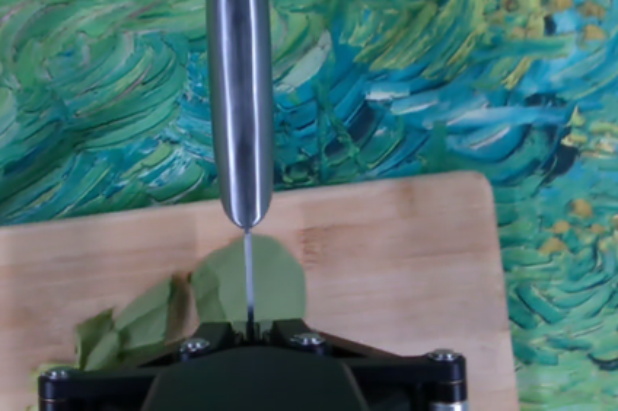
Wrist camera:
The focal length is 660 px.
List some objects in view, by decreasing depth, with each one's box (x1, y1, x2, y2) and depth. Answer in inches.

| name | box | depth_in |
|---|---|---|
| green vegetable piece | [76, 309, 114, 369] | 11.8 |
| green vegetable piece | [115, 278, 175, 350] | 11.7 |
| green vegetable piece | [82, 331, 121, 372] | 11.6 |
| green vegetable piece | [191, 236, 306, 322] | 11.5 |

